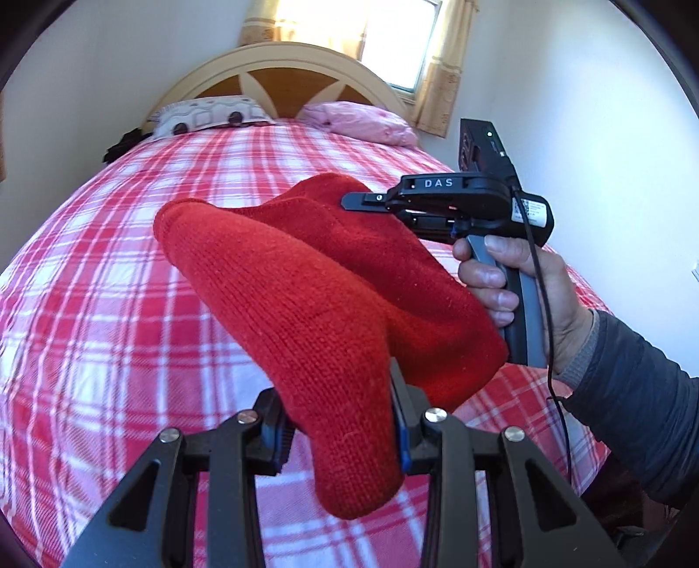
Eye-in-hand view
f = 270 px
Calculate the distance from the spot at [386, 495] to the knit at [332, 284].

77 millimetres.

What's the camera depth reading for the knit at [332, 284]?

96 millimetres.

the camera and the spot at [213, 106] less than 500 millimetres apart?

No.

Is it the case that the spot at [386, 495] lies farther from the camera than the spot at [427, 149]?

No.

